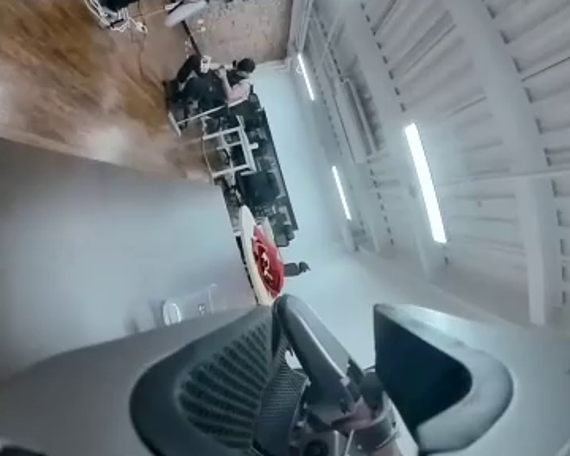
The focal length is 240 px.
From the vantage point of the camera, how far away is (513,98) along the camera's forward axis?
115.4 centimetres

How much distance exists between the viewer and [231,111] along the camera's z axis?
11.430 ft

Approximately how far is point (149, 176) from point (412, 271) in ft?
13.228

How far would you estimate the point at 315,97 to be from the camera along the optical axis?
440.3cm

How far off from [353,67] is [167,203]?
177.42 inches

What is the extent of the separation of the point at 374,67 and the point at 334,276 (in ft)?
13.355

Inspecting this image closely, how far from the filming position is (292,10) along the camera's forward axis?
3711mm

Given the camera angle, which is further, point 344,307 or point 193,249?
point 344,307

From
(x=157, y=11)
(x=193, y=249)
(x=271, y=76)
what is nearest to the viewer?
(x=193, y=249)

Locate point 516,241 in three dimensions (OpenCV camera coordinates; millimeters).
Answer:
(2293, 240, 1778)

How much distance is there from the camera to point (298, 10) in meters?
3.656

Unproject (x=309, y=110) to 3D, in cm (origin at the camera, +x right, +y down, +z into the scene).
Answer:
(47.3, -245.3, 457.4)

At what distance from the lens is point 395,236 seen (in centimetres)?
467.4

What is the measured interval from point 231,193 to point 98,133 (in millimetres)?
3861

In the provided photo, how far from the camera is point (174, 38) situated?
10.880ft

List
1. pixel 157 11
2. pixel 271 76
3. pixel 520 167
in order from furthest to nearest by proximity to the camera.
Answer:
pixel 271 76
pixel 157 11
pixel 520 167

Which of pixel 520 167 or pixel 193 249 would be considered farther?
pixel 520 167

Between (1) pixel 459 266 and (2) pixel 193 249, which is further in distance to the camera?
(1) pixel 459 266

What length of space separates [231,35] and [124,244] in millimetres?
5687

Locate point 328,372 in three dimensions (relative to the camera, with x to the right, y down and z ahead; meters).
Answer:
(0.032, 0.120, 0.185)

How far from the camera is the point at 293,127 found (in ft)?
15.326

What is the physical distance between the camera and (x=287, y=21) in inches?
156.61

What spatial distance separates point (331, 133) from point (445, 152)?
8.353 ft
